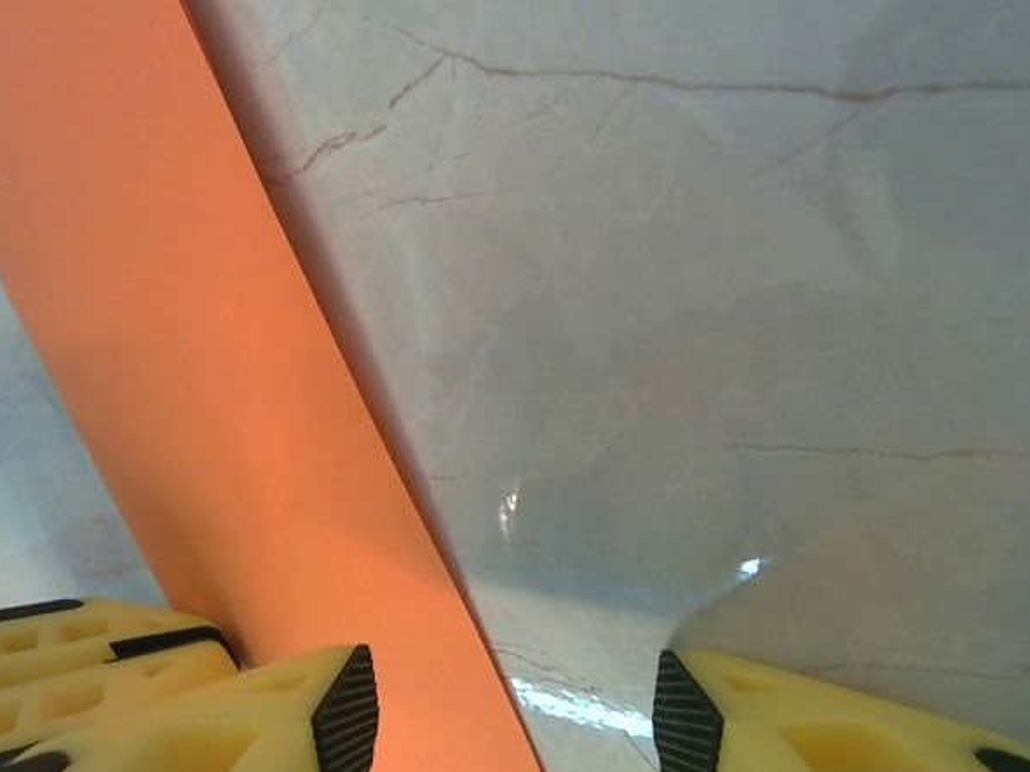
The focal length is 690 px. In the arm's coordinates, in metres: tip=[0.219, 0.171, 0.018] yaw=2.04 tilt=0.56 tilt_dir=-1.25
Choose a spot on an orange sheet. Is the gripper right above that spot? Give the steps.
Orange sheet: pixel (112, 196)
Where the gripper would land: (552, 635)
Error right in the image ≈ -0.086 m
Error up in the image ≈ 0.060 m
Image right, in the arm's axes = (cos(yaw), sin(yaw)) = (cos(2.04), sin(2.04)) = (-0.452, 0.892)
Image up, in the arm's axes = (-sin(yaw), cos(yaw)) = (-0.892, -0.452)
Move = error right · image right + error up · image up = -0.086 · (-0.452, 0.892) + 0.060 · (-0.892, -0.452) = (-0.015, -0.104) m
Target = tip + move = (0.219, 0.171) + (-0.015, -0.104) = (0.204, 0.067) m
Length of the move = √((-0.015)² + (-0.104)²) = 0.105 m
Lined up (within 0.02 m)? 0.105 ≥ 0.02, so no
